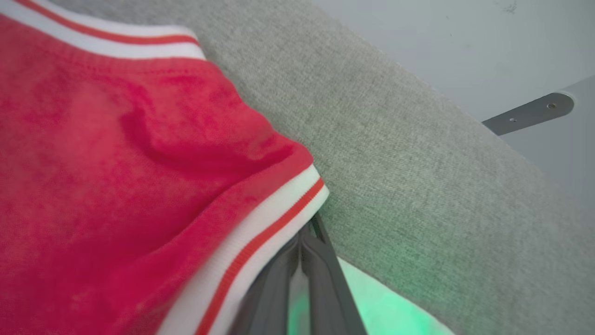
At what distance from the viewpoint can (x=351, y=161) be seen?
104 mm

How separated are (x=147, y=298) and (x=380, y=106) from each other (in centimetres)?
12.2

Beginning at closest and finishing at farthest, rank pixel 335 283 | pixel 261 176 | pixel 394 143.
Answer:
1. pixel 335 283
2. pixel 261 176
3. pixel 394 143

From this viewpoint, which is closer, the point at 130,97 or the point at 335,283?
the point at 335,283

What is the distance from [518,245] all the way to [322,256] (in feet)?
0.396

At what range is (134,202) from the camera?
7.5 centimetres

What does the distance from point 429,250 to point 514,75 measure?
0.277m

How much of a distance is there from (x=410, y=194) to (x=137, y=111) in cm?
11.8

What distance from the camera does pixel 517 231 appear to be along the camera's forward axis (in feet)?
0.392

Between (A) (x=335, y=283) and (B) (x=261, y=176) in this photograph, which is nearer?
(A) (x=335, y=283)

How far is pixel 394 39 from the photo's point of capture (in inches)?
11.23

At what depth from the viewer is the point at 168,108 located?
0.084 m

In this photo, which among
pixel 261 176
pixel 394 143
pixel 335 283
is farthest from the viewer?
pixel 394 143

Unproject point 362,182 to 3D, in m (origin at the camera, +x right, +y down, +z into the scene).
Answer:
(0.030, 0.007, 0.103)

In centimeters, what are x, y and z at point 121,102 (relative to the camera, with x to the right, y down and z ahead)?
(-6.4, -2.4, 8.3)

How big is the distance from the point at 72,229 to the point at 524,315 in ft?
0.635

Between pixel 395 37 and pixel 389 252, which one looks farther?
pixel 395 37

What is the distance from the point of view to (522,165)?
134mm

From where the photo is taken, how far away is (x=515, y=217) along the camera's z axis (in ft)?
0.399

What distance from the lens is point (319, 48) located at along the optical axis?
11.7 centimetres

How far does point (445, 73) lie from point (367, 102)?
253 mm

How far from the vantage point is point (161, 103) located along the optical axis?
3.32 inches

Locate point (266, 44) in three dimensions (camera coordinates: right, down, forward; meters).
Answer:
(-0.014, -0.058, 0.109)
